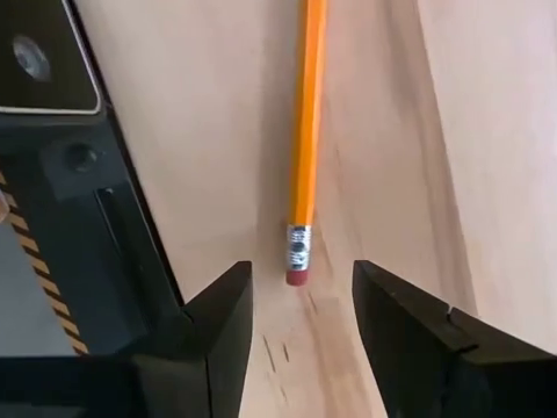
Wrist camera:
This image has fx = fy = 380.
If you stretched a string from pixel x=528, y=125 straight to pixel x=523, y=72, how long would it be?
1.5 centimeters or so.
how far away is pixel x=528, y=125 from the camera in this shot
Estimated at 11.1 centimeters.
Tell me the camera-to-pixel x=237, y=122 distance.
That's 10.8 centimeters.
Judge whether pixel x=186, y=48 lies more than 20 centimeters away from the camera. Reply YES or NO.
NO
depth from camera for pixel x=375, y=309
I'd estimate 8.8 centimeters.
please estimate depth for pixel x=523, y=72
It's roughly 10.7 centimeters from the lens.
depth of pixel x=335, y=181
Depth: 11.3 centimeters.
